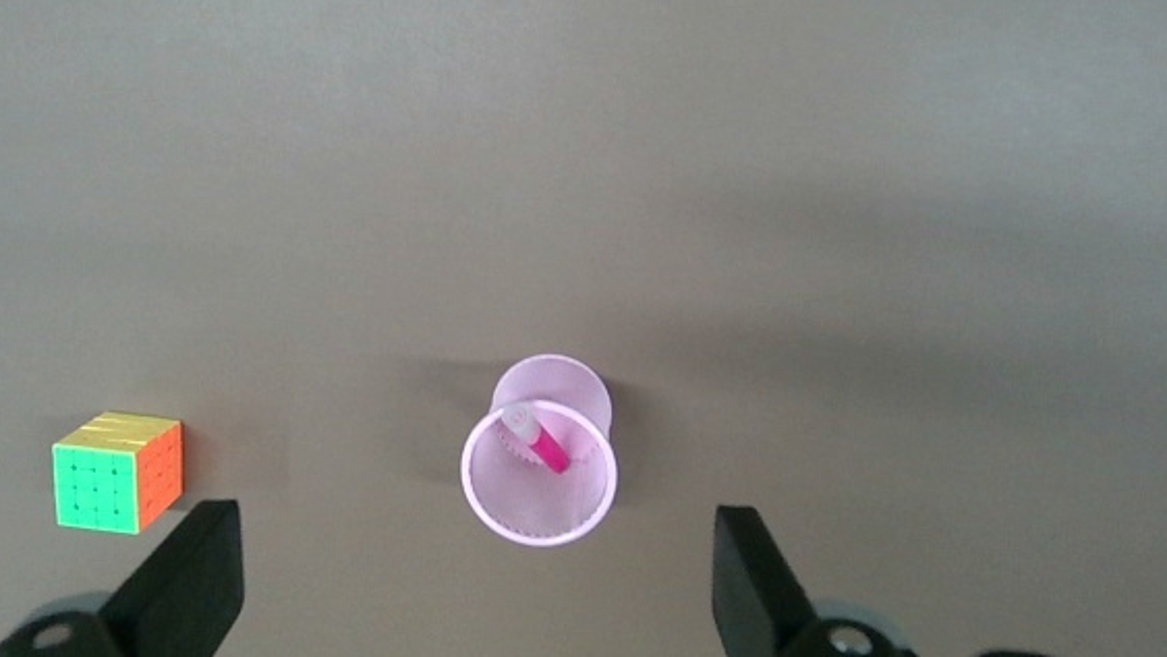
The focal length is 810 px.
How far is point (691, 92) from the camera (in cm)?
51.1
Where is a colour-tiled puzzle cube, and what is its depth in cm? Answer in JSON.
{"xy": [119, 471], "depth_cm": 53.6}
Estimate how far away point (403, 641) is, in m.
0.60
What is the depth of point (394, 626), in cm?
60.3
